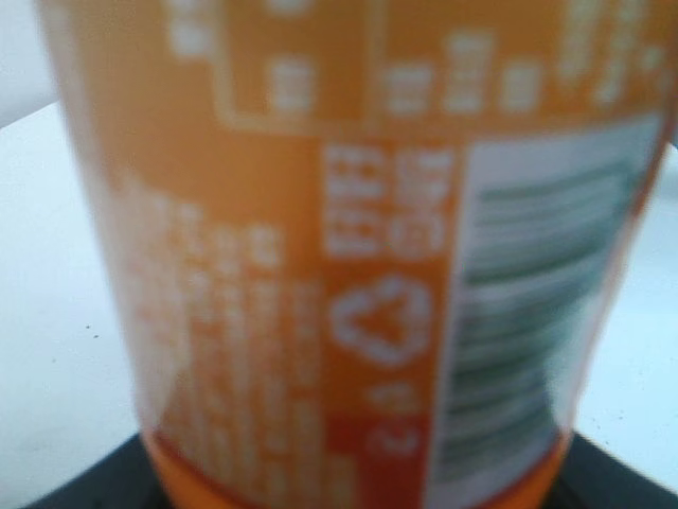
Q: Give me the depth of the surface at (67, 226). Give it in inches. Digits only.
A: 12.8
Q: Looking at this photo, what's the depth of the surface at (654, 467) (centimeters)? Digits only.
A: 18.0
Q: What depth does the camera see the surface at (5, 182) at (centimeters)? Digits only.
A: 37.7
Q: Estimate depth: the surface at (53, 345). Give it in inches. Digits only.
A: 9.2
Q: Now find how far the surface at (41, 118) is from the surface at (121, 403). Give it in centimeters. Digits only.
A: 39.6
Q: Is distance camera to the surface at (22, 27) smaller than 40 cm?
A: no
